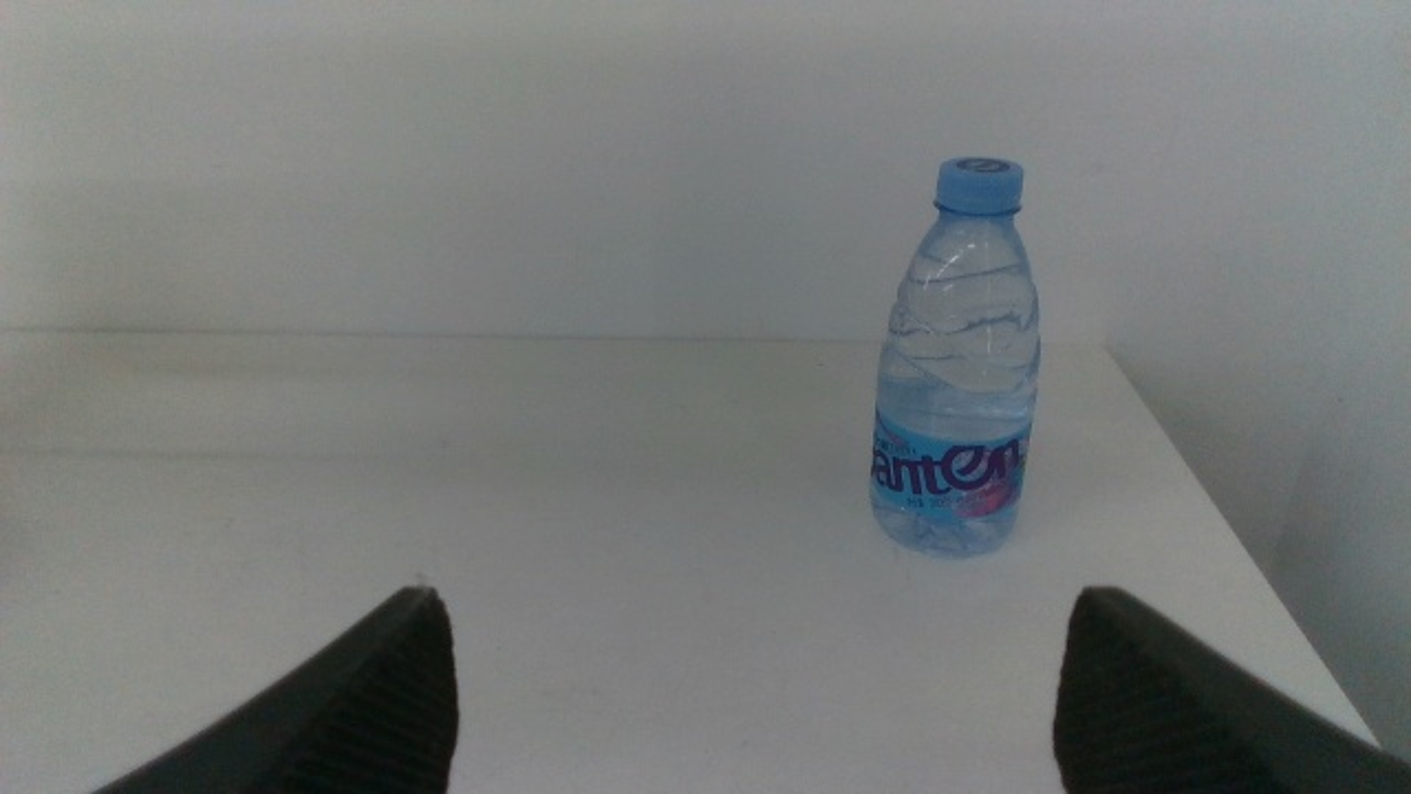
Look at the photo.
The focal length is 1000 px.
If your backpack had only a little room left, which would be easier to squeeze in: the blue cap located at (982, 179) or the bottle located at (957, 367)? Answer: the blue cap
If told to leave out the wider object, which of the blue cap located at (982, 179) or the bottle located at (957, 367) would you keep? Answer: the blue cap
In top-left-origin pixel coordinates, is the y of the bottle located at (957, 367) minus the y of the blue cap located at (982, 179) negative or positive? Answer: positive
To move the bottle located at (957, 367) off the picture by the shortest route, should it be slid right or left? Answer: right
